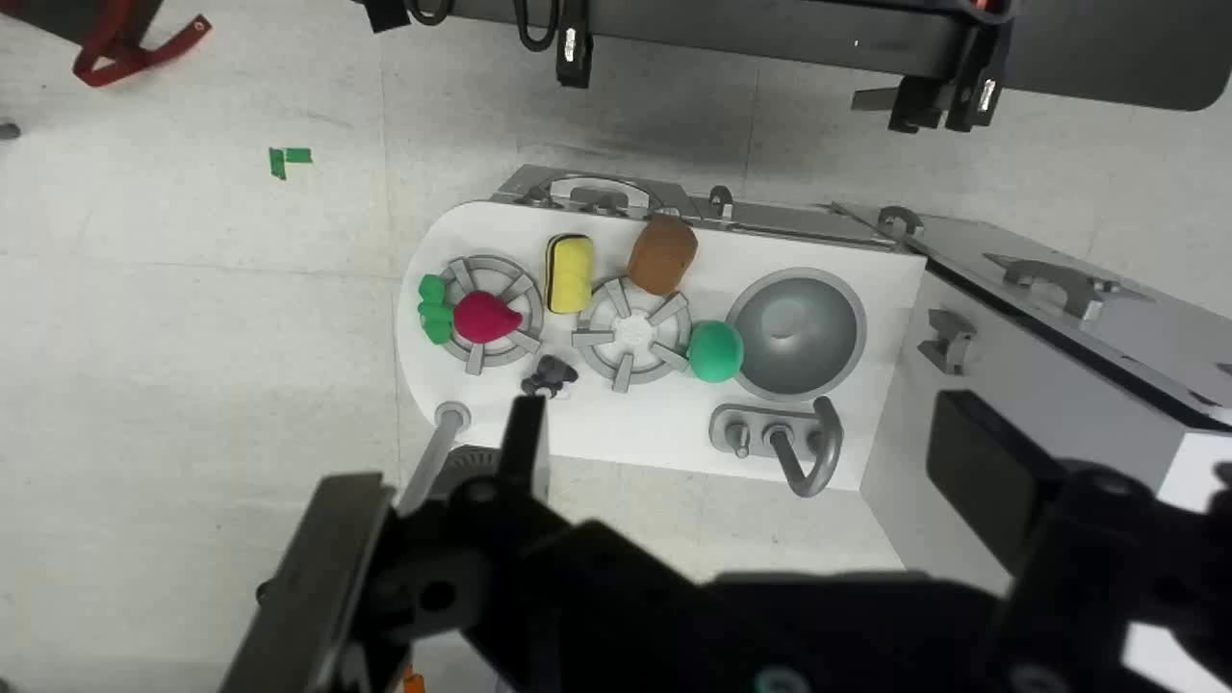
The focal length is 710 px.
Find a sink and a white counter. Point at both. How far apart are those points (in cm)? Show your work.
Sink: pixel (808, 331), depth ≈ 81.3 cm
White counter: pixel (616, 428), depth ≈ 85.2 cm
Gap in the image plane ≈ 25.1 cm
Depth gap = 85.2 − 81.3 = 3.9 cm
Total distance = √(gap in the image plane² + depth gap²) = √(25.1² + 3.9²) = 25.4 cm
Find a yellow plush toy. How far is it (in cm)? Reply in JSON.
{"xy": [570, 275], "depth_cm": 74.5}
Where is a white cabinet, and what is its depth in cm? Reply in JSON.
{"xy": [1030, 370], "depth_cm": 57.3}
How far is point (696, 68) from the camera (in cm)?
114.0
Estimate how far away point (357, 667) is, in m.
0.086
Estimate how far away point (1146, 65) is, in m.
0.508
